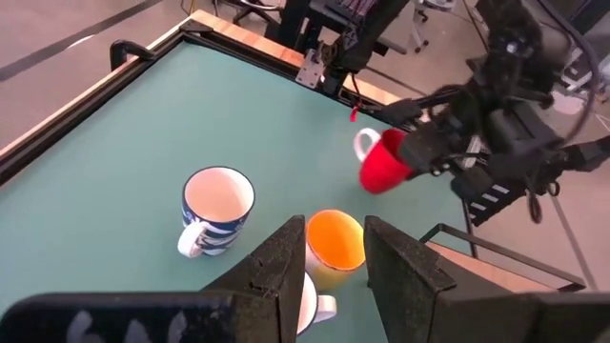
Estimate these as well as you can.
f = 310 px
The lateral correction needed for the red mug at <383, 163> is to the right.
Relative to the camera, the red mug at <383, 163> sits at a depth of 50.8 cm.
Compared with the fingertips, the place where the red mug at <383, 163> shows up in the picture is higher.
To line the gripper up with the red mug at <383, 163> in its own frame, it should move 11.4 cm to the right and 10.0 cm down.
